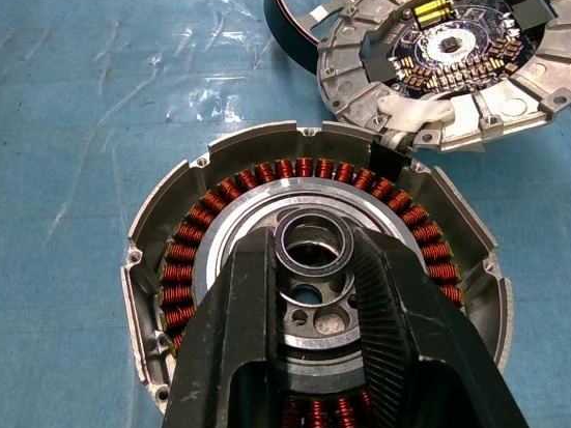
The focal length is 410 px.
Operator: depth check: the spot at column 141, row 253 vs the spot at column 2, row 33, which is farther
Robot: spot at column 2, row 33
Operator: How far is the spot at column 502, row 115 from me, looking through this camera, in cm?
Robot: 12.0
Operator: Judge whether the spot at column 207, row 175 lies more than 30 centimetres away from the camera. (yes/no)
Robot: no
Operator: Depth of the spot at column 537, row 314 from the viewer, in cm?
Robot: 13.3
Operator: Looking at this photo, what's the depth of the spot at column 450, row 16, in cm?
Robot: 14.8
Operator: Measure the straight-line distance from the spot at column 502, row 115 to the spot at column 330, row 352. I need it in cm.
Robot: 8.4
Operator: Work out how far the spot at column 330, row 352 is from the camera's viewpoint. I need it in cm.
Robot: 9.1
